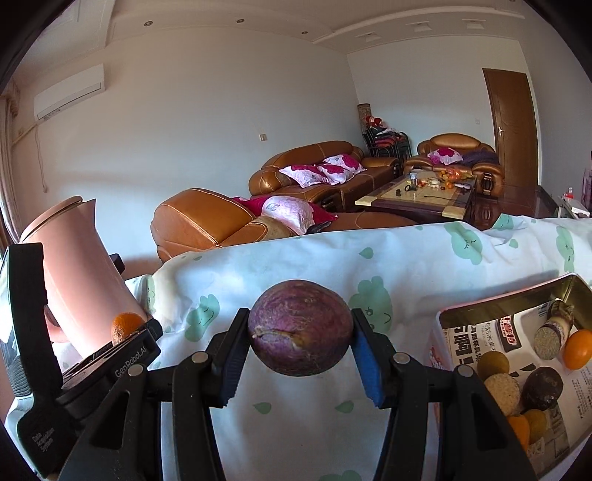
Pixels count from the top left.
**Question:** Compute the norm of the vector from the spot at (426, 93) to the spot at (357, 346).
[1] 1.32 meters [2] 3.00 meters [3] 4.52 meters [4] 1.99 meters
**Answer:** [3] 4.52 meters

**Question:** Compute the norm of the vector from the spot at (433, 210) to the spot at (177, 226).
[1] 1.50 meters [2] 0.48 meters [3] 0.85 meters
**Answer:** [1] 1.50 meters

**Question:** Compute the norm of the vector from the spot at (261, 82) to the spot at (392, 108).
[1] 7.57 meters [2] 2.54 meters [3] 1.47 meters [4] 4.39 meters
**Answer:** [2] 2.54 meters

**Question:** Is it the spot at (261, 82) or the spot at (435, 150) that's farther from the camera?
[1] the spot at (435, 150) [2] the spot at (261, 82)
**Answer:** [1] the spot at (435, 150)

